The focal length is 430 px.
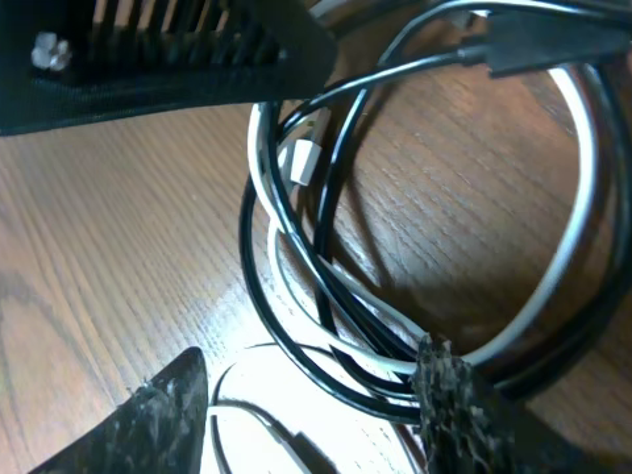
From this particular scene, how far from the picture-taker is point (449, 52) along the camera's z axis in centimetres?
11.4

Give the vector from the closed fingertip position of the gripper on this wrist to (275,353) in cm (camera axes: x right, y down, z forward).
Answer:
(-1.0, 0.6, 5.4)

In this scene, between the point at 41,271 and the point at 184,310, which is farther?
the point at 41,271

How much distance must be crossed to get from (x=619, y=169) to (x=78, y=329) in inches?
8.51

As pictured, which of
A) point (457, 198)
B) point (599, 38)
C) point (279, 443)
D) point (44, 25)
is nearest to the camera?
point (44, 25)

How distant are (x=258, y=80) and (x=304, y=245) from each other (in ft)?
0.16

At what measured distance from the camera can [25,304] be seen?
0.22 metres

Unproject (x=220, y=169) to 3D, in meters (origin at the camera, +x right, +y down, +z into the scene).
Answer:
(-0.036, -0.026, 0.160)

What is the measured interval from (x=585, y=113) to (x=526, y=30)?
2.5cm

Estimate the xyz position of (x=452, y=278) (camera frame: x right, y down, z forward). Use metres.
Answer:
(0.038, 0.012, 0.122)

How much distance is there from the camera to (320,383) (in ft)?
0.44

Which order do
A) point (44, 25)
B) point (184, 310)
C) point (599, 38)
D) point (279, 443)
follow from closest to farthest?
1. point (44, 25)
2. point (599, 38)
3. point (279, 443)
4. point (184, 310)

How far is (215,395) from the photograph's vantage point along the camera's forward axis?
16.0cm

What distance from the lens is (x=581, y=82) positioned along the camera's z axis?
10.6 centimetres

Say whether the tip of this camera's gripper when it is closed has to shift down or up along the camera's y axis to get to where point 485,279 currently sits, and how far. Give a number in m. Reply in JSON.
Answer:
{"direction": "up", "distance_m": 0.023}

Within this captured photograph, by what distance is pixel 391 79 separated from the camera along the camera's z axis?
123 millimetres

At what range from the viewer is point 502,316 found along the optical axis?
0.382ft

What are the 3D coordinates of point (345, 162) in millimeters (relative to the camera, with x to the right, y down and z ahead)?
(9, -24, 137)

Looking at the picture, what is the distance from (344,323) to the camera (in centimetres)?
13.5

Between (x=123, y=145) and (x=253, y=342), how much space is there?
0.345ft

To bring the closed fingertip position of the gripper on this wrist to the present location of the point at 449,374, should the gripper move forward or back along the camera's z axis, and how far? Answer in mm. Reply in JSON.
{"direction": "back", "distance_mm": 17}

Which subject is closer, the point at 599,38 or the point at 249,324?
the point at 599,38

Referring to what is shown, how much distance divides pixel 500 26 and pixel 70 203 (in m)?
0.19

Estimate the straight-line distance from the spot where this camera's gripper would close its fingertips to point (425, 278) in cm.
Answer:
5.2

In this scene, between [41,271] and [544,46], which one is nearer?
[544,46]

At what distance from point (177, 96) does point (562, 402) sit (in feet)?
0.39

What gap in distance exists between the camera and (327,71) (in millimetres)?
110
